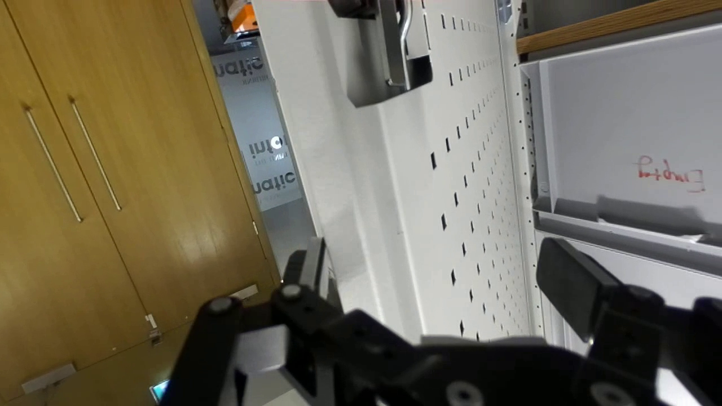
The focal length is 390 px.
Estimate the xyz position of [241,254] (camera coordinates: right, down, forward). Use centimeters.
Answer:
(-76.1, 34.6, 258.7)

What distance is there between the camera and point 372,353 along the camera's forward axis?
0.09 metres

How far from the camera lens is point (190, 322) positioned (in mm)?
2507

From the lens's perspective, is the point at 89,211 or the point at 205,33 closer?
the point at 89,211

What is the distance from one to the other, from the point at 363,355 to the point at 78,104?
101.73 inches

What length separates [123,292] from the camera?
2319 millimetres

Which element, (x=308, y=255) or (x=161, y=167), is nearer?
(x=308, y=255)

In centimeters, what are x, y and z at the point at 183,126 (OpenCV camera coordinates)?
(-103.7, -46.3, 233.2)

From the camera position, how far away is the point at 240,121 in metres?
2.65

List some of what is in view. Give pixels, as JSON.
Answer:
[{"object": "metal latch", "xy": [398, 56]}]

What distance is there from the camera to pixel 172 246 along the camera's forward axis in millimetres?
2398

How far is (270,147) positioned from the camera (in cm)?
276.5

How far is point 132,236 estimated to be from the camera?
7.542 ft

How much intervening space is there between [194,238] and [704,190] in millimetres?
2453

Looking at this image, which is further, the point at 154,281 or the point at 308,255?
the point at 154,281

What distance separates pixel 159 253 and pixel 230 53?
4.512 feet

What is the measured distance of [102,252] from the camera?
2.25 m

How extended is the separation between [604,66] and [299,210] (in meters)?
2.57
